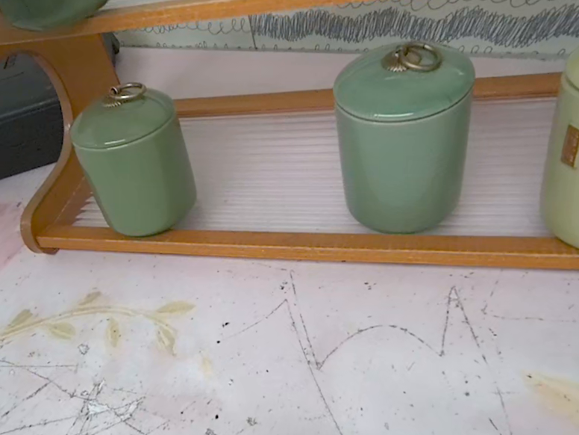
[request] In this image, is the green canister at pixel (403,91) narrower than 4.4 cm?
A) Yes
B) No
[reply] B
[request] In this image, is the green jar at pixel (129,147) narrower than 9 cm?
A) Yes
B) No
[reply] A
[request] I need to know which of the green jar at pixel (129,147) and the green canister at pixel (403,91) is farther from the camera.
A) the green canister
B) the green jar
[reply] B
